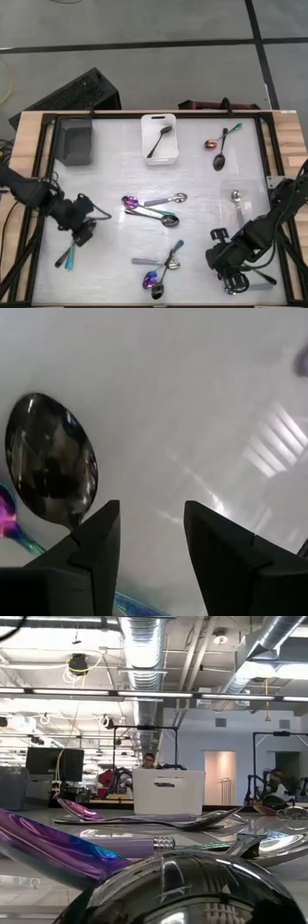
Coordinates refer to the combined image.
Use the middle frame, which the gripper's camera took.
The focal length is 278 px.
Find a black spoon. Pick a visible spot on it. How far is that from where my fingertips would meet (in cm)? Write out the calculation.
Where the fingertips would meet: at (152, 512), depth ≈ 11.0 cm
Black spoon: at (52, 471), depth ≈ 16.4 cm
Forward = object depth - fingertip depth = 16.4 - 11.0 = 5.4 cm
Right of the fingertips ≈ -5.4 cm
Down from the fingertips ≈ -1.5 cm
Total distance = √(forward² + right² + down²) = √(5.4² + (-5.4)² + (-1.5)²) = 7.8 cm
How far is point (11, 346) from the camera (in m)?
0.15
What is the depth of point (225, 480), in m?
0.26
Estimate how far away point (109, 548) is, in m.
0.08
